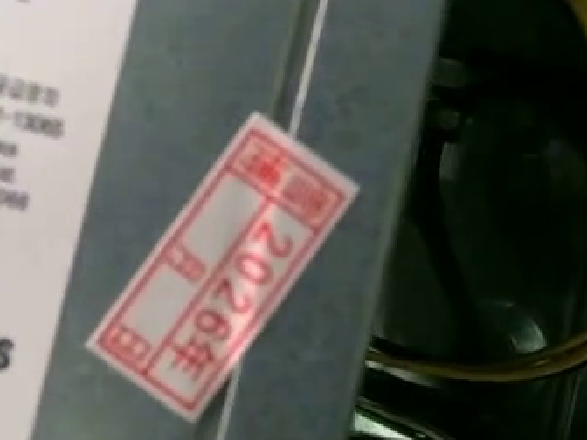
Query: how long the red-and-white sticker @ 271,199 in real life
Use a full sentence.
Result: In real life, the red-and-white sticker @ 271,199 is about 1.5 cm long.
